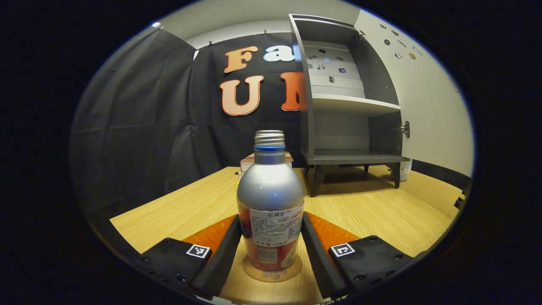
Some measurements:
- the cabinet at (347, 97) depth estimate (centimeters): 31.3
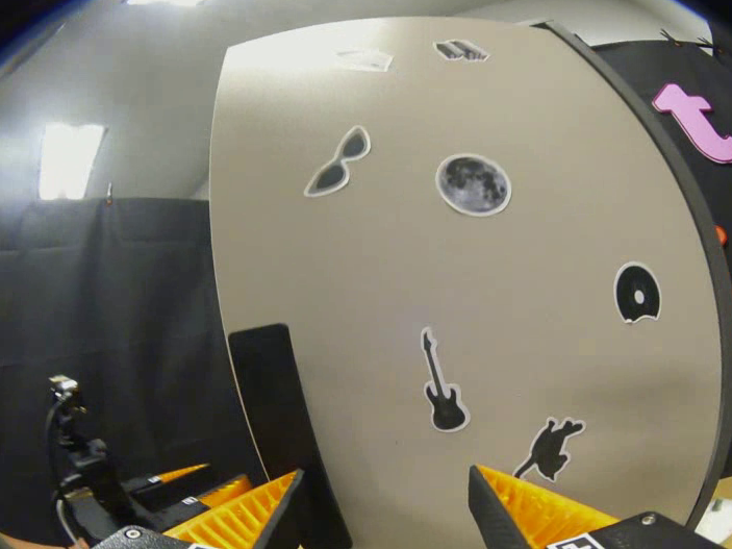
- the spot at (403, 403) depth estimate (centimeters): 14.2
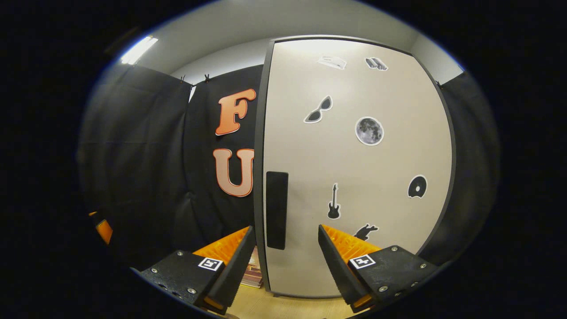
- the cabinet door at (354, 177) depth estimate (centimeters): 19.0
